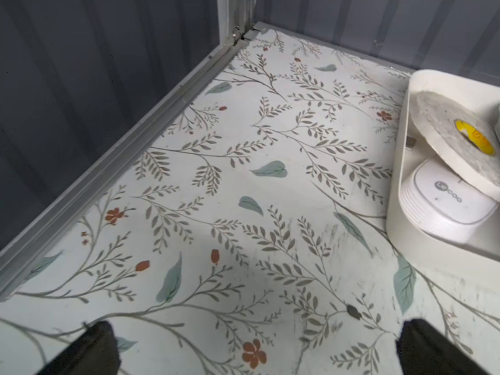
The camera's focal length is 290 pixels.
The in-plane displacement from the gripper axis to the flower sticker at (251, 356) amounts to 0.2 cm to the left and 8.5 cm down.
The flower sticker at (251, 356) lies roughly 9.7 cm from the fingertips.
